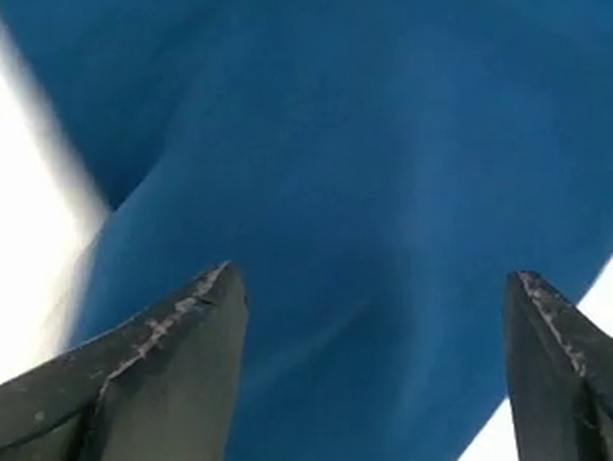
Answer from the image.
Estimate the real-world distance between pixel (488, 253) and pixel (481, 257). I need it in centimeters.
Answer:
0.2 centimeters.
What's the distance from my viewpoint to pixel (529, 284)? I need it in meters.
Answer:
0.130 meters.
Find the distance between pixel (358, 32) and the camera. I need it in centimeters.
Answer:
20.6 centimeters.
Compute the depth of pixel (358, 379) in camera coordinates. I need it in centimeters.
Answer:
22.7 centimeters.
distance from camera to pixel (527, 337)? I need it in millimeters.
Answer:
117 millimeters.
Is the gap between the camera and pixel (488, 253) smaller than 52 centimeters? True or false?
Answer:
True.
